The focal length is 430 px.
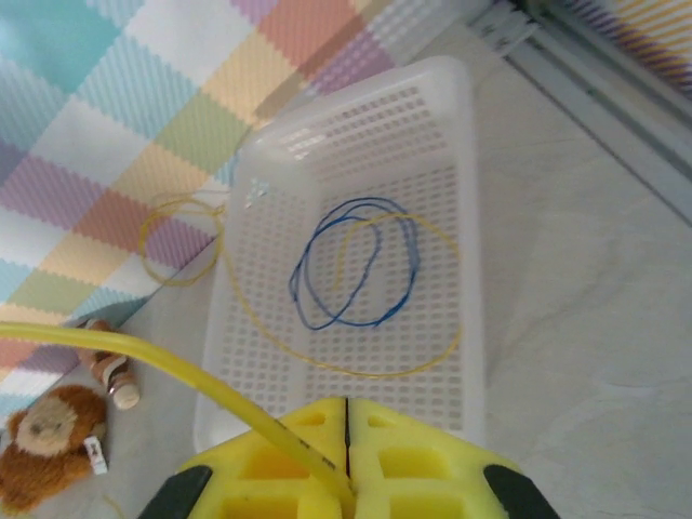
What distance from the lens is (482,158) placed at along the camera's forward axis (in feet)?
1.388

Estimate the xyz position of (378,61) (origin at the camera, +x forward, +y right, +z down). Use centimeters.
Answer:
(50.6, 4.5, -23.9)

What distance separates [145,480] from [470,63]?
66.0cm

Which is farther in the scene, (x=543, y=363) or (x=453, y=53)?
(x=453, y=53)

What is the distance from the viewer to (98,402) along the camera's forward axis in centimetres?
65.5

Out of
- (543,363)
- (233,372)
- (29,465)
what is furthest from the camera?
(29,465)

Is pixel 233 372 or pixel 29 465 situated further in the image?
pixel 29 465

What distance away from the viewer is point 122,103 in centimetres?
44.2

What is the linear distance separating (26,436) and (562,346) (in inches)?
27.30

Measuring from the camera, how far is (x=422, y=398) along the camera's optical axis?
1.238ft

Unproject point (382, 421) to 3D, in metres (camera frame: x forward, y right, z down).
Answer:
(0.080, 0.008, 0.030)

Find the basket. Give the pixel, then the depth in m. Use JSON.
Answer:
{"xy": [357, 92], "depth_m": 0.402}

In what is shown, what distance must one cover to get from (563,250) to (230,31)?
378mm

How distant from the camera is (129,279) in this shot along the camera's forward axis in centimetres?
64.9

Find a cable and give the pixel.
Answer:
(162, 362)

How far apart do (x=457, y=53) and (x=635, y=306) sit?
32.9 cm

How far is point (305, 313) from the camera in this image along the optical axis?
48.0cm

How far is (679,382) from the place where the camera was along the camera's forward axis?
0.939 feet

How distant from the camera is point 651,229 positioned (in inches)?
12.68
